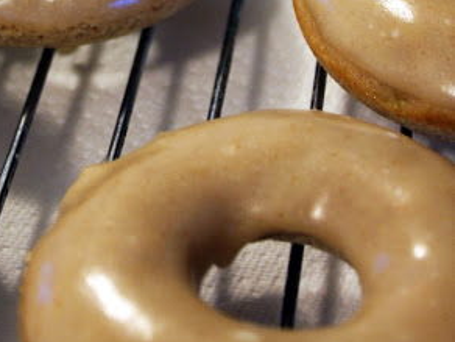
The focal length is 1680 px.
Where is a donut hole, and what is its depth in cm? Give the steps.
Location: (270, 280)
Endpoints: (201, 283), (360, 291)
Span in the image = √((360 - 201)² + (291 - 283)²) = 159 px
Real span ≈ 2.8 cm
Depth = focal length × real span / span in the image = 1680 × 2.8 / 159 = 29.6 cm
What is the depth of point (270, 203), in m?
0.278
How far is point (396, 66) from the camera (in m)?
0.297
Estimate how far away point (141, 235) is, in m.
0.271
